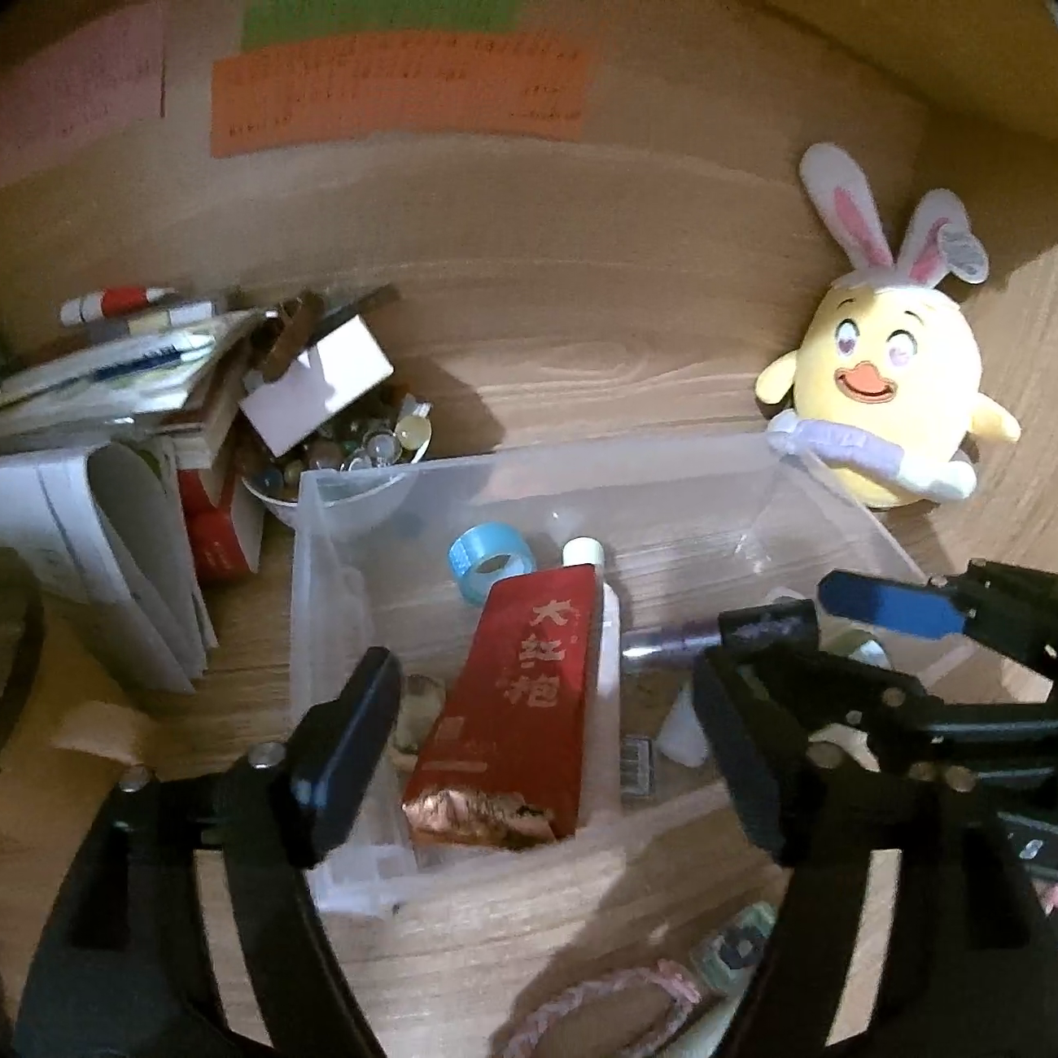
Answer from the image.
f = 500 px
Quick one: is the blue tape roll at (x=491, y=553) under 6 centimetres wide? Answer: yes
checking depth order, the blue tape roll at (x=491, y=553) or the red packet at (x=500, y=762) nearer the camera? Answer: the red packet
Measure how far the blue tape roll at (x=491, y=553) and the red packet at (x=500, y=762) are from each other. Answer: around 10 centimetres
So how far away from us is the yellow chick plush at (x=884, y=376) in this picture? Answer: around 27 centimetres
